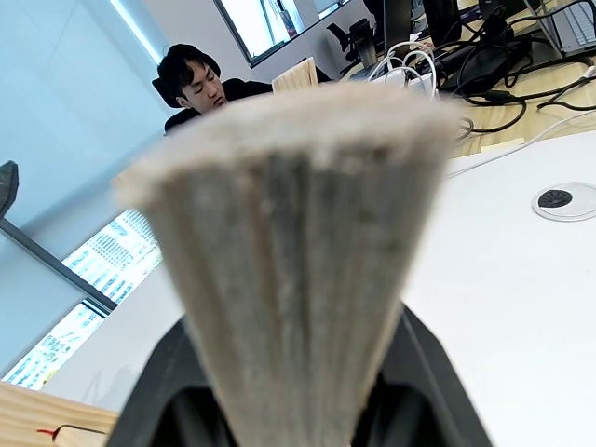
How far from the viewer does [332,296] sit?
51 mm

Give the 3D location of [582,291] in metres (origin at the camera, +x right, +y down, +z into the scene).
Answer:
(0.217, 0.039, 0.213)

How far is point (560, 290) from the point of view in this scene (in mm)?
222

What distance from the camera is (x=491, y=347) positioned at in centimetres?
21.8

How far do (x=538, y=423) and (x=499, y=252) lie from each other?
0.486ft

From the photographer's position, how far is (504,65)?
0.538 metres

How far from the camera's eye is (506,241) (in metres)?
0.278

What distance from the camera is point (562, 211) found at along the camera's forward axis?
26.9 cm

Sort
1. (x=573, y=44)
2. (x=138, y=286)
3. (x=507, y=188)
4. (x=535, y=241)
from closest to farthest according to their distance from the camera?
(x=535, y=241), (x=507, y=188), (x=573, y=44), (x=138, y=286)

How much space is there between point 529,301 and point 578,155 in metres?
0.202

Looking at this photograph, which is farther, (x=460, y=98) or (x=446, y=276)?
(x=460, y=98)

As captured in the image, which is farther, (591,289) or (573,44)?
(573,44)

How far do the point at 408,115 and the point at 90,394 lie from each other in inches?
23.01

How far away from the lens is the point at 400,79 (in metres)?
0.529

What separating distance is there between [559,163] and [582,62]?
0.295m

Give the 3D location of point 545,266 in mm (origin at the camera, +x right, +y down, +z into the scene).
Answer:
(211, 22, 241)

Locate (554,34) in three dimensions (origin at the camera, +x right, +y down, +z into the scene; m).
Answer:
(0.447, -0.358, 0.478)

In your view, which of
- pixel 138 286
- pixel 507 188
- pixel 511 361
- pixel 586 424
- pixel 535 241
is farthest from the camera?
pixel 138 286

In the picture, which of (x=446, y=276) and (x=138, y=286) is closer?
(x=446, y=276)

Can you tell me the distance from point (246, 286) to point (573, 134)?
18.10 inches

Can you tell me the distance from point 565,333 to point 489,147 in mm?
298

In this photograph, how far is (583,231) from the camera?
9.68 inches

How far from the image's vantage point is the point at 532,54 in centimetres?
53.3
